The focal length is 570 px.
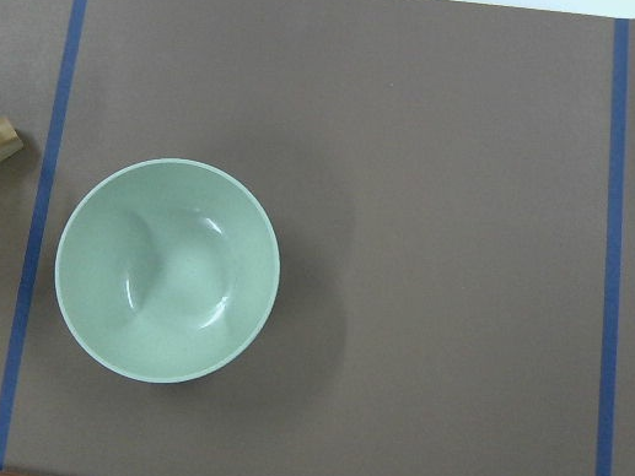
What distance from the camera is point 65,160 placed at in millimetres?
412

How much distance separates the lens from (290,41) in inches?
16.60

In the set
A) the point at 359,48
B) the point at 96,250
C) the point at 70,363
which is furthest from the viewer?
the point at 359,48

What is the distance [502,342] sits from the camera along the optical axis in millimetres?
382

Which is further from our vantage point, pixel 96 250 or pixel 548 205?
pixel 548 205

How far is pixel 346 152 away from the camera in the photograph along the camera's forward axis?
1.334 ft

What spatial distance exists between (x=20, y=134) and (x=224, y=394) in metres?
0.238

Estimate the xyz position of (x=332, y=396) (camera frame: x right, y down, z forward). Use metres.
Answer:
(0.010, 0.106, 0.380)

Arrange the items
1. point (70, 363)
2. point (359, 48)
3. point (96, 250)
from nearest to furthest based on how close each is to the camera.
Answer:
1. point (96, 250)
2. point (70, 363)
3. point (359, 48)

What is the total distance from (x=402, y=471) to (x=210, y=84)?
0.985 feet

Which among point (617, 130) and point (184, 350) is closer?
point (184, 350)

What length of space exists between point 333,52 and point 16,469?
14.20 inches

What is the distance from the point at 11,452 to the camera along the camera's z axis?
0.379 meters

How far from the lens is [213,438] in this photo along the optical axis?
377 mm

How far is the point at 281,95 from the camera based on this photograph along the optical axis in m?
0.415

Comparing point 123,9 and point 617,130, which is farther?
point 123,9

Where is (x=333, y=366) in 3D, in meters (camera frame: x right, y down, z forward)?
(0.011, 0.086, 0.383)

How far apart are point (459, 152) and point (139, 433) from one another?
0.292 meters

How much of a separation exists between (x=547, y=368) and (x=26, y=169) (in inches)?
15.25

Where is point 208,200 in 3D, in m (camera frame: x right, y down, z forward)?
(-0.071, -0.024, 0.374)

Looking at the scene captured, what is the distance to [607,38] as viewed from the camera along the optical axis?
41.5 cm

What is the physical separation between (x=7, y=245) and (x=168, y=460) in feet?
0.612

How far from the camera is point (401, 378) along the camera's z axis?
0.380m
